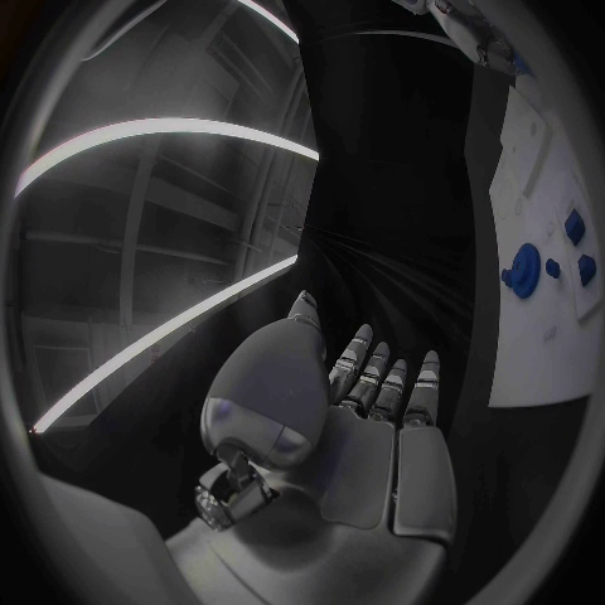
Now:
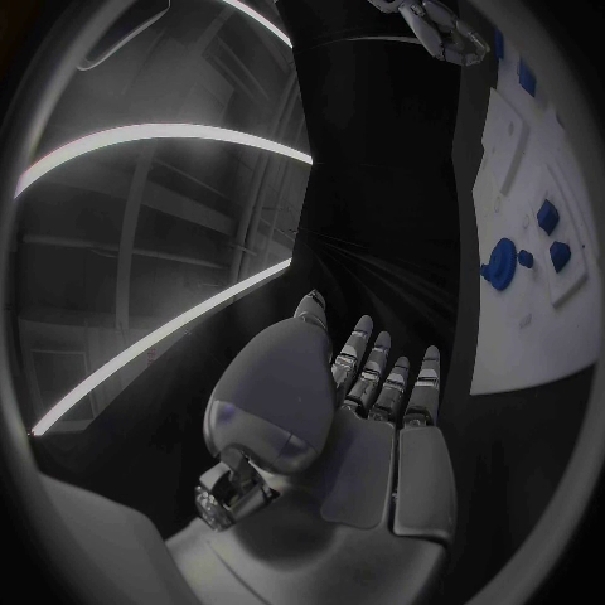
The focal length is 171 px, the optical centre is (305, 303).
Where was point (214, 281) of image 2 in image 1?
[219, 278]
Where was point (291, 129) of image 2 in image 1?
[297, 124]
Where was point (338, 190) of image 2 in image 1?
[345, 187]
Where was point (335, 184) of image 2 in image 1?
[343, 180]
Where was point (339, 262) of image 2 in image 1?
[346, 260]
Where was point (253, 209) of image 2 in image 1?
[259, 205]
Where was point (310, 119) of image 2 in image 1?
[317, 113]
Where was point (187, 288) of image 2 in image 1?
[191, 284]
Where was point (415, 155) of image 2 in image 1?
[424, 152]
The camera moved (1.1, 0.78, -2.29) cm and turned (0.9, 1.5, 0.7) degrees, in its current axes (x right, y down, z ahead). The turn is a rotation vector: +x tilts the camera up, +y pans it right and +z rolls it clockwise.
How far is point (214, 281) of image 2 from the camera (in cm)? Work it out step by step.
Match in image 1: (219, 278)
Lens distortion: too large to triangulate
Estimated depth ≈ 249.2 cm
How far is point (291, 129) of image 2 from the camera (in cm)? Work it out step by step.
Match in image 1: (297, 124)
Lens distortion: small
Corrected for the turn = (297, 124) rotated by (-0.9, -1.5, -0.7) degrees = (291, 129)
Parallax in x = 291 - 291 = 0 px, too small to triangulate
Estimated depth ≈ 236.0 cm
